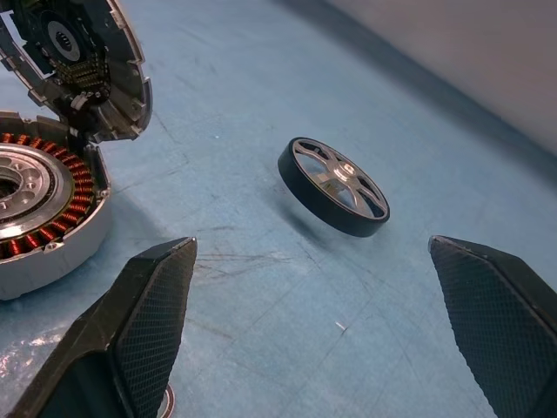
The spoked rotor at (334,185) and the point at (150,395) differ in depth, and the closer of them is the point at (150,395).
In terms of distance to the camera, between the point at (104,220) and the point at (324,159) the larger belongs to the point at (324,159).
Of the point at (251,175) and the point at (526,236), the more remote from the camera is the point at (526,236).
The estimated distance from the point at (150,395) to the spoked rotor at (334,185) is 6.9 in.
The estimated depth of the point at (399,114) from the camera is 16.2 in.
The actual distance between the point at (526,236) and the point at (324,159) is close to 8.9 in.
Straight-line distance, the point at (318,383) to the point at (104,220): 5.1 in.
